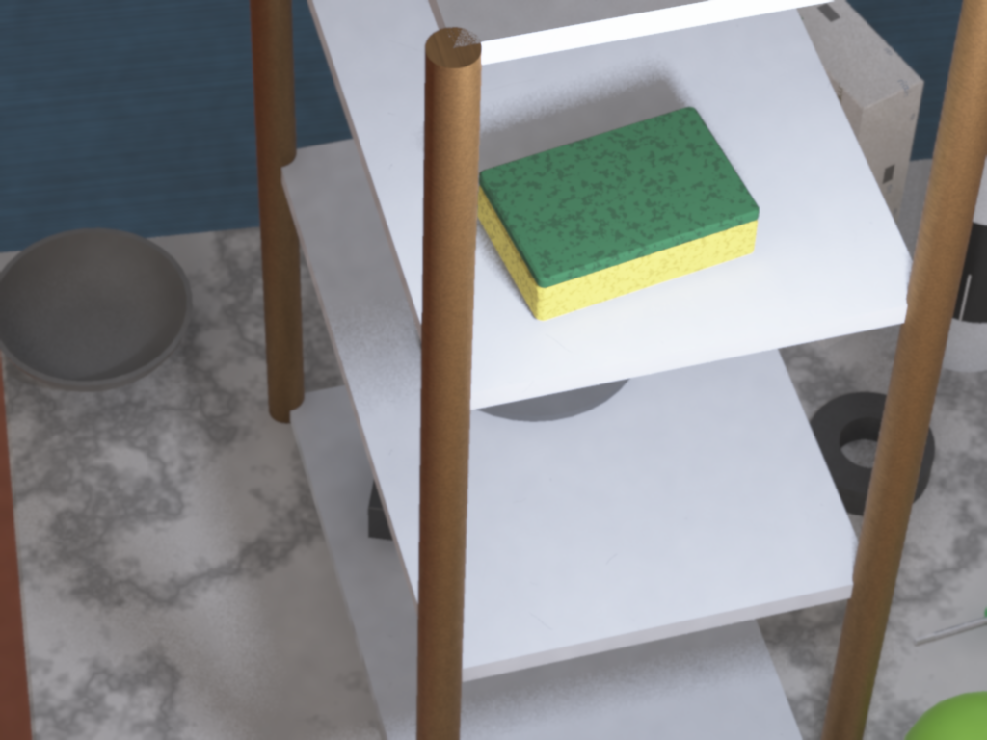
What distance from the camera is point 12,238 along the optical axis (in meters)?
2.142

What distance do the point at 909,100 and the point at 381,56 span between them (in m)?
0.367

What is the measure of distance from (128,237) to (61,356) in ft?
0.237

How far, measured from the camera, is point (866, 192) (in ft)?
4.180

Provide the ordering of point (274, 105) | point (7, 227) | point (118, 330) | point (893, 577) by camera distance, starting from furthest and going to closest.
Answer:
point (7, 227) → point (118, 330) → point (274, 105) → point (893, 577)

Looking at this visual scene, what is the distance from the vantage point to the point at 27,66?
2.022 m

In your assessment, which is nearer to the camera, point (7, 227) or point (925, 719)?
point (925, 719)

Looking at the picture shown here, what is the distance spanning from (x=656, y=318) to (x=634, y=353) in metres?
0.019

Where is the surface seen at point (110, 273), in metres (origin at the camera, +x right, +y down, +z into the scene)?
(-0.200, -0.050, 1.717)

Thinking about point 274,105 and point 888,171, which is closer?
point 274,105

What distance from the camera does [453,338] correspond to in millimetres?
1165

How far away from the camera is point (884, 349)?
171.3 cm

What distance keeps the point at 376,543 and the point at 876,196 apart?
16.82 inches

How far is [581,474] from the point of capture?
141.6 centimetres

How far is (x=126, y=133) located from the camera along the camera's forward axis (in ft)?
6.830

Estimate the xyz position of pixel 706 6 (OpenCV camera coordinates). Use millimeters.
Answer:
(70, -119, 1079)

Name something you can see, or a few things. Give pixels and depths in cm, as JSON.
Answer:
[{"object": "bowl", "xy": [93, 309], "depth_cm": 171.0}]

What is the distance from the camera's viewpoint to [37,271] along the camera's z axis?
5.600 ft
